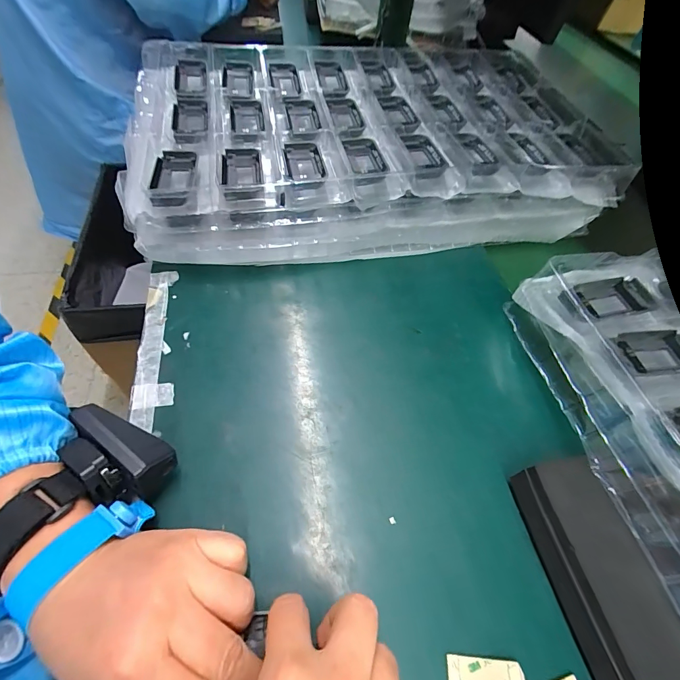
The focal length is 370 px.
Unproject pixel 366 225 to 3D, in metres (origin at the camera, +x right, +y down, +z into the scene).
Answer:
(0.027, -0.117, 0.378)

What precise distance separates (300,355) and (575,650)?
0.866ft

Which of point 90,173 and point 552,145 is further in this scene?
point 90,173

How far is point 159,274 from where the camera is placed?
36.5 centimetres

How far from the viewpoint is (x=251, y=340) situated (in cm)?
33.3

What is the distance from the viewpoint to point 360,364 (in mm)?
324

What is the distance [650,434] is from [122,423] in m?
0.350

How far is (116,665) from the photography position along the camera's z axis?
0.506 ft

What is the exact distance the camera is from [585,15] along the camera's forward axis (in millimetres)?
971

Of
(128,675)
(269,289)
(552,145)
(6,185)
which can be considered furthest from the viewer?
(6,185)

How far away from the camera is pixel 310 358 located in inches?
12.70

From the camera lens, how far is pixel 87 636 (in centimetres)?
16.2

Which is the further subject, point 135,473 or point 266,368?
point 266,368

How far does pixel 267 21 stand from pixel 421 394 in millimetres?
798

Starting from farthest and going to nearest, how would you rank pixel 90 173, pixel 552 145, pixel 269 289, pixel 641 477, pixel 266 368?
1. pixel 90 173
2. pixel 552 145
3. pixel 269 289
4. pixel 266 368
5. pixel 641 477

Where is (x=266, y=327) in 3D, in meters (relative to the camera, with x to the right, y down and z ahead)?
(-0.069, -0.011, 0.344)

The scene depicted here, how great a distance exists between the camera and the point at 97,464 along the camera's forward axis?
0.705 ft

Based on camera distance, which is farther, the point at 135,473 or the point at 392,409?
the point at 392,409

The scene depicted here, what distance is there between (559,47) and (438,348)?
3.979ft

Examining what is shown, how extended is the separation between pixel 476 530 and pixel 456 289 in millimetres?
231

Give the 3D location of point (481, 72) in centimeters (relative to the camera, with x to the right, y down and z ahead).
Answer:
(20.3, -38.7, 53.3)

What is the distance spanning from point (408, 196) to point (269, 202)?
136mm

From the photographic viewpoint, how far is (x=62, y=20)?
24.42 inches
